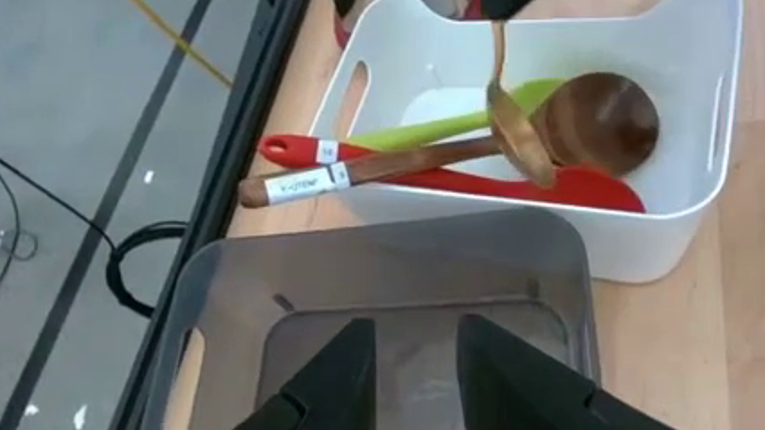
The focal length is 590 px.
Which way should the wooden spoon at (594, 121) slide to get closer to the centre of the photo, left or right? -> left
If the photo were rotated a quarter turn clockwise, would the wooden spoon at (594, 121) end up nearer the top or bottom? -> bottom
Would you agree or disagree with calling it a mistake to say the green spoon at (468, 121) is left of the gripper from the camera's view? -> agree
